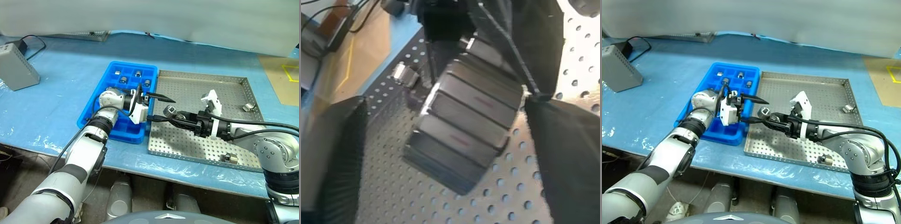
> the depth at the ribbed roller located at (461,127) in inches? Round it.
4 inches
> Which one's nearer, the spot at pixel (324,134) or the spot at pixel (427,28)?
the spot at pixel (324,134)
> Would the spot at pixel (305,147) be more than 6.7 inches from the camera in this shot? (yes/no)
no
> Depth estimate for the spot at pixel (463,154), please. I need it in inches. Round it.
4 inches
